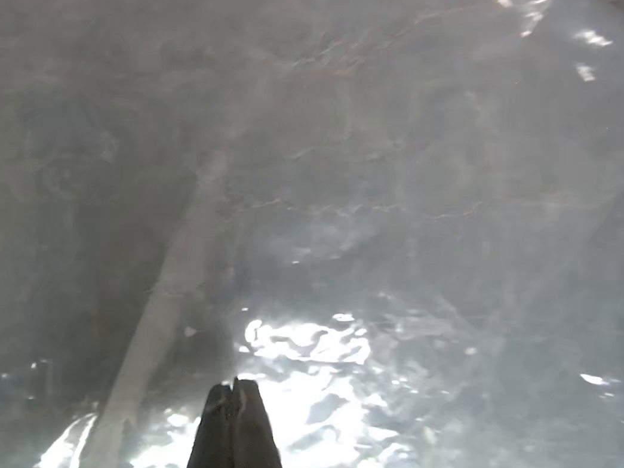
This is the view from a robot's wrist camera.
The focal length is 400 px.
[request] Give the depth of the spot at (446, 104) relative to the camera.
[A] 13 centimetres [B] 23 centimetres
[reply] [A]
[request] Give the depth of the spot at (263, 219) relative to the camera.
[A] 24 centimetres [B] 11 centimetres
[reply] [B]
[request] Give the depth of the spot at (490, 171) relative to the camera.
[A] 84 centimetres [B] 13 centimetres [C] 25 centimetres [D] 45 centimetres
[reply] [B]
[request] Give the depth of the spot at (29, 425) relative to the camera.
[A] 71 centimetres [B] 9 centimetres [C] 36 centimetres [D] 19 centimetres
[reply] [B]
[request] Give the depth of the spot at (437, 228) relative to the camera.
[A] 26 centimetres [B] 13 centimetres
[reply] [B]
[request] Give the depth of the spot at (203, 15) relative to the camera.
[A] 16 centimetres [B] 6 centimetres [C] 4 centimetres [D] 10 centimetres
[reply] [D]
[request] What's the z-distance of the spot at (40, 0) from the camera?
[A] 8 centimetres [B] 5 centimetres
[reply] [A]
